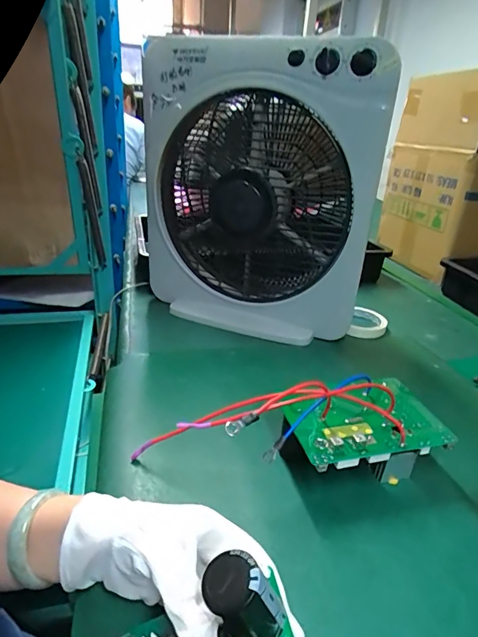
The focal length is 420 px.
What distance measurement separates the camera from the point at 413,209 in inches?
40.43

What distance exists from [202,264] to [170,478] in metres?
0.431

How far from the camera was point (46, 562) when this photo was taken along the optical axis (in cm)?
30.8

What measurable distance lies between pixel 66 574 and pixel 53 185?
68.7 centimetres

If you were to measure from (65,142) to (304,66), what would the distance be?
0.442 meters

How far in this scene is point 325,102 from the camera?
544 mm

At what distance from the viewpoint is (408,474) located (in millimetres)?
438

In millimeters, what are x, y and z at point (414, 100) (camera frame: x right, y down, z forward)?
(379, -472, 908)

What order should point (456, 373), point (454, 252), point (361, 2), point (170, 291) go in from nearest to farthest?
point (456, 373), point (170, 291), point (454, 252), point (361, 2)

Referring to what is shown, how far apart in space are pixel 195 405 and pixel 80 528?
0.232 m

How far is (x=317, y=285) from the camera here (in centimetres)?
66.4

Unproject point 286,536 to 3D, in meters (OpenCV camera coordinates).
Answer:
(0.042, 0.192, 0.370)

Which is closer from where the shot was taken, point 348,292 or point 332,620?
point 332,620

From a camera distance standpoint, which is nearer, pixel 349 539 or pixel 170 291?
pixel 349 539

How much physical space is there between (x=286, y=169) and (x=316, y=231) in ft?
0.360

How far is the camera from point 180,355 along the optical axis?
616mm

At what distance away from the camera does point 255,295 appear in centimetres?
70.0

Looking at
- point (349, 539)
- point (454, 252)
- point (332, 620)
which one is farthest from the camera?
point (454, 252)

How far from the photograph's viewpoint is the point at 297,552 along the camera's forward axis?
357mm

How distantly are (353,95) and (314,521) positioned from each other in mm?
493

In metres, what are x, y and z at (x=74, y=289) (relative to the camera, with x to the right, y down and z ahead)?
(-0.397, -0.071, 1.016)

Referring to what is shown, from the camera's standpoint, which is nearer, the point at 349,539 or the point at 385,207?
the point at 349,539

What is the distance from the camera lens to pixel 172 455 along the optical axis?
44.4cm
